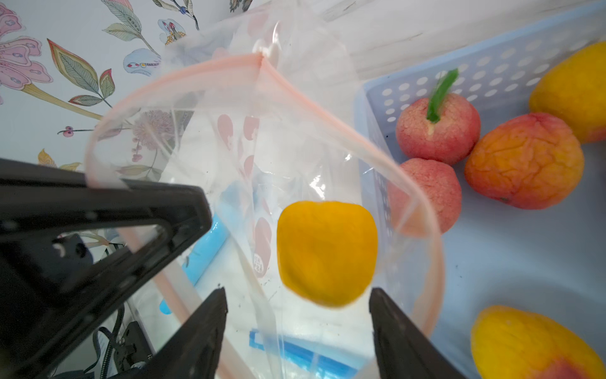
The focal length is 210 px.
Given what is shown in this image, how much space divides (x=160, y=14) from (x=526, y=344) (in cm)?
66.2

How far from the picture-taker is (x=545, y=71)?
17.4 cm

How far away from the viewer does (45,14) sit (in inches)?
13.17

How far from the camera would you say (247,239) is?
1.049ft

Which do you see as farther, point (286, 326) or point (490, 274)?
point (286, 326)

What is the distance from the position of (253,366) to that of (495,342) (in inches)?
9.95

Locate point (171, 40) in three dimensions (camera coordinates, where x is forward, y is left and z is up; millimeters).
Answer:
(462, 272, 287)

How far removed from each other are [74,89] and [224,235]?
0.38 meters

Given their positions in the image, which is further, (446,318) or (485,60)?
(446,318)

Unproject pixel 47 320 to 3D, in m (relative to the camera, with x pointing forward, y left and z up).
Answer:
(0.069, 0.081, -0.042)

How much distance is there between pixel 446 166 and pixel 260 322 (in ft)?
0.89

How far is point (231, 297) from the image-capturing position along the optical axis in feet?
1.01

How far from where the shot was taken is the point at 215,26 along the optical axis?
0.51m

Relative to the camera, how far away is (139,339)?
365 millimetres

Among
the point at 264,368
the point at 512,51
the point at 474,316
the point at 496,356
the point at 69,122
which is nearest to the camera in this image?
the point at 496,356

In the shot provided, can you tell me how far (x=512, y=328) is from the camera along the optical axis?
13.9 centimetres

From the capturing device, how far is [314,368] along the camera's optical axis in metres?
0.23
